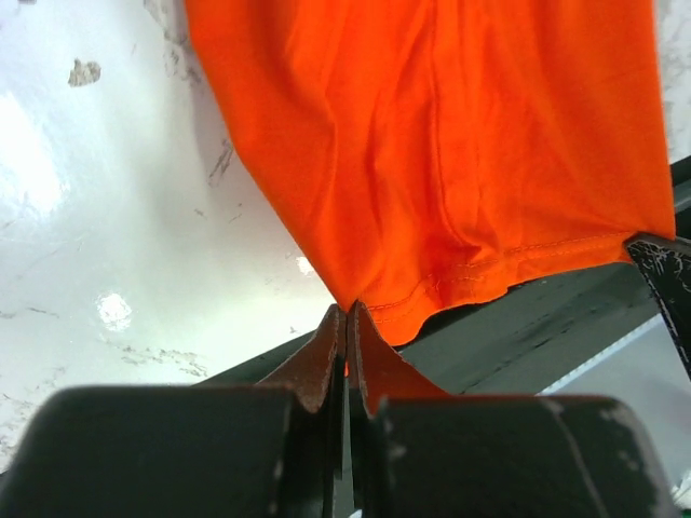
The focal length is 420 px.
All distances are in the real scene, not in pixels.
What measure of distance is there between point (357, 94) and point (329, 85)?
1.3 centimetres

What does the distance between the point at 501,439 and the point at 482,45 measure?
7.99 inches

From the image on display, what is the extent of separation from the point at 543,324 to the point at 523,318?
0.083 ft

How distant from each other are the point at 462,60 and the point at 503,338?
0.635 ft

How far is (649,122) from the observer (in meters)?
0.197

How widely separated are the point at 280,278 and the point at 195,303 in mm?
40

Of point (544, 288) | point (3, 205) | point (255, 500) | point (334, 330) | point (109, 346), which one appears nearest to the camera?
point (255, 500)

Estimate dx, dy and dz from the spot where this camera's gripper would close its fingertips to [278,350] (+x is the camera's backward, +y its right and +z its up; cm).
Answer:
(-7.0, -3.6, -2.8)

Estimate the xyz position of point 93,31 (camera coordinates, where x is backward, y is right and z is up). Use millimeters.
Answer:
(-139, -86, 76)

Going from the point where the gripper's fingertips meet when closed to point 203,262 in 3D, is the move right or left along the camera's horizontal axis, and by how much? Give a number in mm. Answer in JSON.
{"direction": "left", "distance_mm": 63}

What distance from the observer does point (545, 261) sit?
0.226 metres

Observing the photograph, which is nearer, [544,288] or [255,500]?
[255,500]

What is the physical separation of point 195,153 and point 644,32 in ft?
0.681

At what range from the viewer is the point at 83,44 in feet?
0.456

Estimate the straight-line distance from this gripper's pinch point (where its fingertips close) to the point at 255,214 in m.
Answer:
0.068

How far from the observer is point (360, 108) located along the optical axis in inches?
6.94

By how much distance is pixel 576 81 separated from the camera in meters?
0.202

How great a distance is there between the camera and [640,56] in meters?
0.194

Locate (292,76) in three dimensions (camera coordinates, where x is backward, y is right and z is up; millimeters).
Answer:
(-159, -22, 70)

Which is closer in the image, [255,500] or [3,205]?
[255,500]

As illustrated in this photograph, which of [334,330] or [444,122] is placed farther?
[444,122]

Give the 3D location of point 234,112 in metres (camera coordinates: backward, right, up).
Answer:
(-0.156, -0.043, 0.055)

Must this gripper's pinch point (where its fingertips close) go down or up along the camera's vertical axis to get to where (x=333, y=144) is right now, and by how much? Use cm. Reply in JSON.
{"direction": "up", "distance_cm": 6.5}

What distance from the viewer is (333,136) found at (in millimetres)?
170

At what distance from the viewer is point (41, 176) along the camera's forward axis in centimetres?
14.6

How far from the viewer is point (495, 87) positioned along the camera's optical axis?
20.1cm

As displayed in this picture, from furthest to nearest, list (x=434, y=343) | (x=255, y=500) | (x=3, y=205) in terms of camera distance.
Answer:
(x=434, y=343) → (x=3, y=205) → (x=255, y=500)
